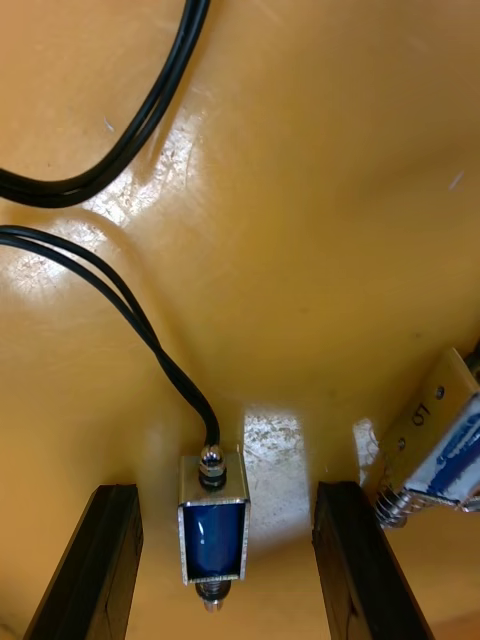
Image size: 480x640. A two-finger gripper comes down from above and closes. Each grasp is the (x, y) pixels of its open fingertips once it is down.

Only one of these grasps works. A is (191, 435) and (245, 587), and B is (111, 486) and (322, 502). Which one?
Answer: B

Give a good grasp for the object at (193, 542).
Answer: [[145, 524], [295, 526]]

